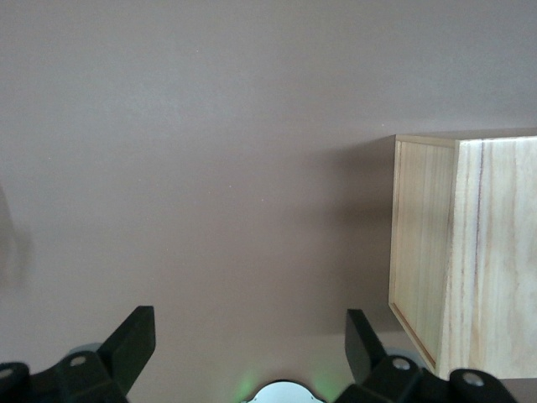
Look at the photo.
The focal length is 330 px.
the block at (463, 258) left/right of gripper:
right
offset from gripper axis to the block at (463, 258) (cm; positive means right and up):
[26.1, -2.9]
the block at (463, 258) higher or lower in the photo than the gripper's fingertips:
higher
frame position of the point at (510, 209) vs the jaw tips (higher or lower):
higher
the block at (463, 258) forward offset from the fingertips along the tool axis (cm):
25.5
